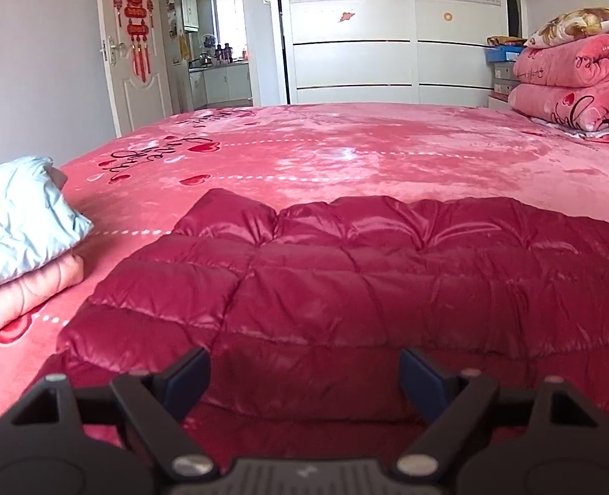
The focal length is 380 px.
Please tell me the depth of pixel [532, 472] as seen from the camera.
Approximately 5.0 centimeters
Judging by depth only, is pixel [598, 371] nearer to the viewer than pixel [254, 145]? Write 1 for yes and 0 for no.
1
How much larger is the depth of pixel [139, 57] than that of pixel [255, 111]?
Approximately 96.2 centimeters
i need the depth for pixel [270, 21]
Approximately 220.9 centimeters
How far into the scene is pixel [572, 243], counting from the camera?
Approximately 23.9 centimeters
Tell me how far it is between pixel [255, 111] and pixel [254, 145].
Approximately 60.1 centimeters
